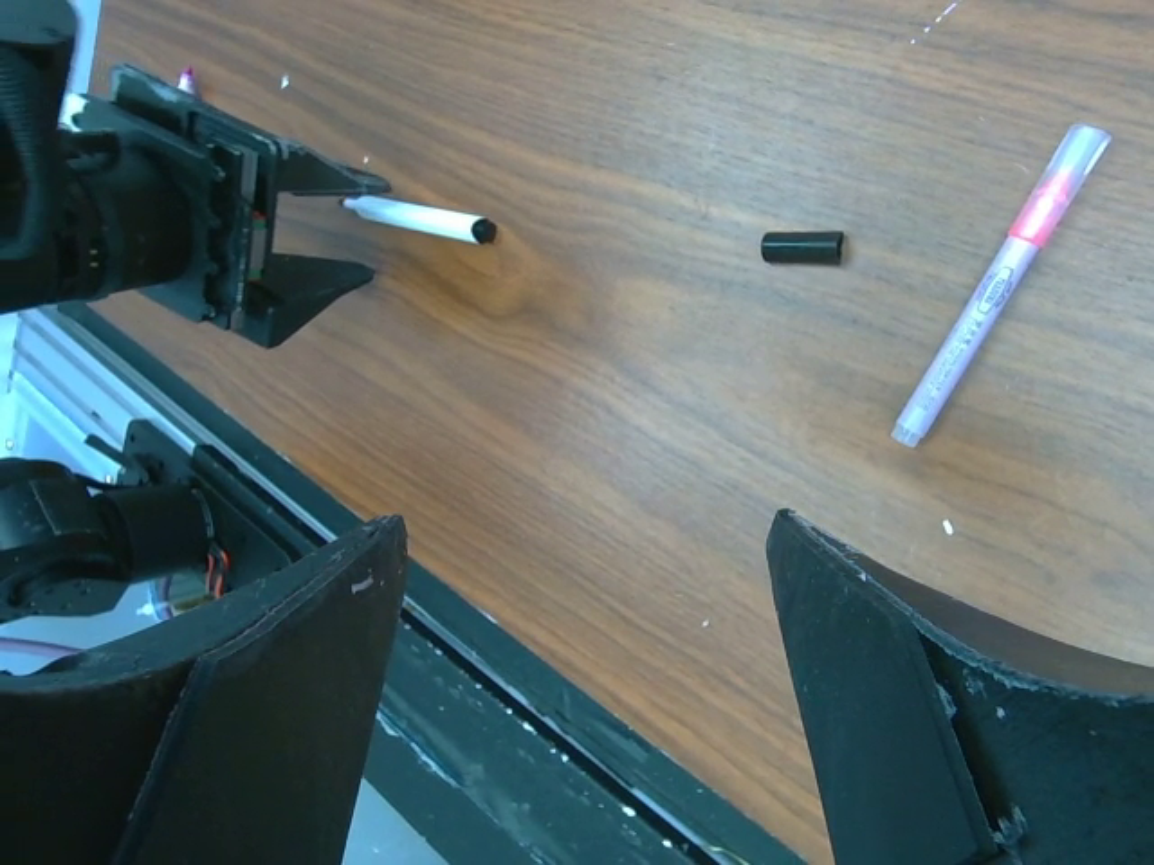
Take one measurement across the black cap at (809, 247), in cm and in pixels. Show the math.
True size ~ 3.1 cm
Edges: (761, 247), (841, 247)
Size in the image = 841 - 761 = 80 px
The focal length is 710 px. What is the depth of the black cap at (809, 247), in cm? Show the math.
Depth = focal length * true size / size in the image = 710 * 3.1 / 80 = 27.5 cm
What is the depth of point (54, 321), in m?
0.588
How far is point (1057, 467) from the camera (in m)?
0.249
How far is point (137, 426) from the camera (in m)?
0.523
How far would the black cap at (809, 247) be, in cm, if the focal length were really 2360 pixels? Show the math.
Depth = focal length * true size / size in the image = 2360 * 3.1 / 80 = 91.5 cm
